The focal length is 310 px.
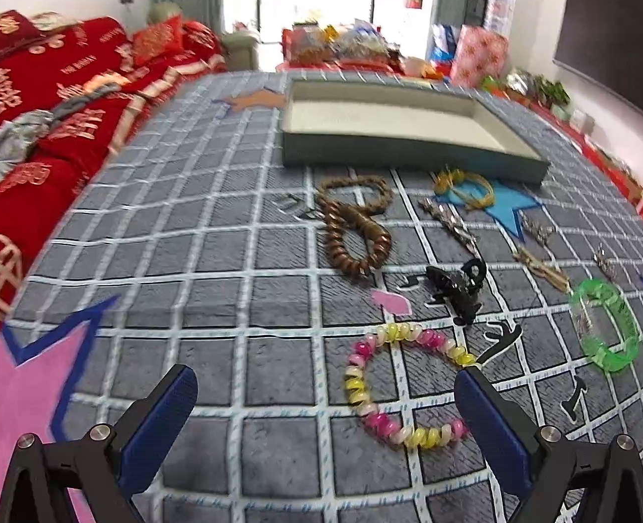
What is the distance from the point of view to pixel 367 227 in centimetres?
19.9

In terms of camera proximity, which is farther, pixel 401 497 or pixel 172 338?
pixel 172 338

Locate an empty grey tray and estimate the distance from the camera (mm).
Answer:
(371,150), 257 mm

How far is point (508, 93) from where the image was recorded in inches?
76.90

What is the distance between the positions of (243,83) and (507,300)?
562mm

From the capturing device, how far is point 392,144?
0.824ft

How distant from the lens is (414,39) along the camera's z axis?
3192mm

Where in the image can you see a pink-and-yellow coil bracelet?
(403, 384)

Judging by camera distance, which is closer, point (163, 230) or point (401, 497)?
point (401, 497)

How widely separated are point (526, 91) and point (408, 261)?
2.835 m

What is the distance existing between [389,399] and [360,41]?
5.066 feet

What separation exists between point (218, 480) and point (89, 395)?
8.8 centimetres

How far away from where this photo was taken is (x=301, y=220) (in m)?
0.217

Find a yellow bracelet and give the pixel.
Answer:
[465, 187]

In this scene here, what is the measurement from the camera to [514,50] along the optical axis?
1.862 m

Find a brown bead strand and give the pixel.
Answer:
(358,225)

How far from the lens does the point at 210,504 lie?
9.3 cm

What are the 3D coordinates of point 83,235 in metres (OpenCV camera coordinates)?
(-0.205, -0.026, 0.207)

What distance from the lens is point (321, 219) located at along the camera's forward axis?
0.718 ft

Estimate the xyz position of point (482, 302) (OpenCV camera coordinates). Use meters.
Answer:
(0.099, 0.024, 0.170)

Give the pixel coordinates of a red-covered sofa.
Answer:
(26, 197)

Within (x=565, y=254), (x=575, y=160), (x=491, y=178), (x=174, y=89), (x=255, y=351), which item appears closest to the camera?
(x=255, y=351)
